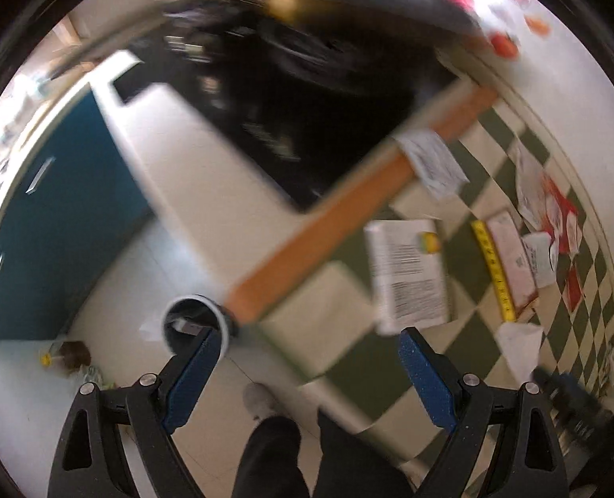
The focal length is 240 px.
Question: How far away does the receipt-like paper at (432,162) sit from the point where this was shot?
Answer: Approx. 9.1 inches

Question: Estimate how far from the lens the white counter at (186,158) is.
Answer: Approx. 9.3 inches

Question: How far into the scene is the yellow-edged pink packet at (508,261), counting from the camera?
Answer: Approx. 7.9 inches

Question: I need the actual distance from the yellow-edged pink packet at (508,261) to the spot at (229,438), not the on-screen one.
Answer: Approx. 45.9 inches

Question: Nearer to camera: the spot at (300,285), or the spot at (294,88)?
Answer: The spot at (300,285)

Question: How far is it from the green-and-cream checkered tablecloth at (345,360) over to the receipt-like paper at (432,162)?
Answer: Approx. 9.0 inches

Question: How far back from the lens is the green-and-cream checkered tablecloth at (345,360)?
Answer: Approx. 7.8 inches

